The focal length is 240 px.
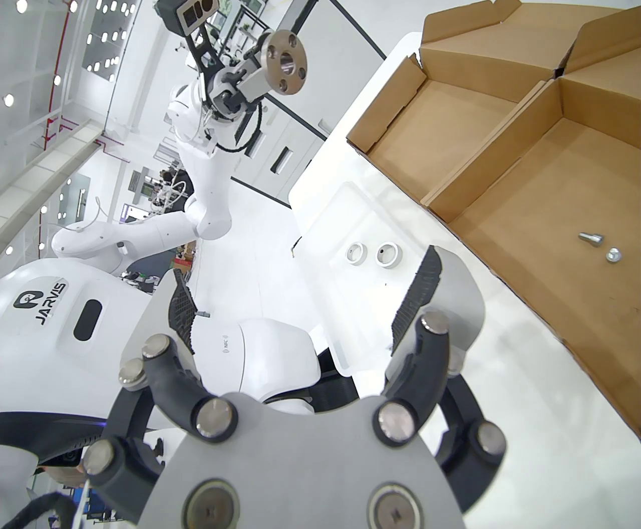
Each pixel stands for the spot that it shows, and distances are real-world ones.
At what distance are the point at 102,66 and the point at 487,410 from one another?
712.7 centimetres

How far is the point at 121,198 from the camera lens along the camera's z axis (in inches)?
215.15

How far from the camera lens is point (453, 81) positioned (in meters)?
0.44

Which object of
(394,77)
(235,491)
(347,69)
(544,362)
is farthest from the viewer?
(347,69)

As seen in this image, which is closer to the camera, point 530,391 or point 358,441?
point 358,441

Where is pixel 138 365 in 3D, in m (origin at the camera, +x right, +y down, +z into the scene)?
(-0.053, 0.035, 0.075)

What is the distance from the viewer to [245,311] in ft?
8.65

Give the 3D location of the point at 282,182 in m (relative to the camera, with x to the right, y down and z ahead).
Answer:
(-0.111, -0.340, 1.101)

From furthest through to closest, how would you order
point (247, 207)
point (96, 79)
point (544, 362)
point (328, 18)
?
1. point (96, 79)
2. point (247, 207)
3. point (328, 18)
4. point (544, 362)

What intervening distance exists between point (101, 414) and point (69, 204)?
6.87 meters

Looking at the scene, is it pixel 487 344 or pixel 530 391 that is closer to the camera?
pixel 530 391

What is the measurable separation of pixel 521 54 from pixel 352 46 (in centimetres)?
72.0

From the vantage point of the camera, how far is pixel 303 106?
921mm

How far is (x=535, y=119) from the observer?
0.914 ft

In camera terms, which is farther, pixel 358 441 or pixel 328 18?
pixel 328 18

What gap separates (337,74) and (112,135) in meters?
6.48

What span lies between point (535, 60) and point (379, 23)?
2739 millimetres

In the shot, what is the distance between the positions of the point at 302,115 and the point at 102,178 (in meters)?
6.36

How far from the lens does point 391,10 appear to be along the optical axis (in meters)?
2.06

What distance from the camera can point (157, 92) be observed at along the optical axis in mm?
4605

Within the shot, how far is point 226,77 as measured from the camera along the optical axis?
0.29 metres

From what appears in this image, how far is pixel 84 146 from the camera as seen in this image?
4926 mm

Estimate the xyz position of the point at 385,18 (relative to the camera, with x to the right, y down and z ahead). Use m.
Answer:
(0.762, -2.235, 2.081)
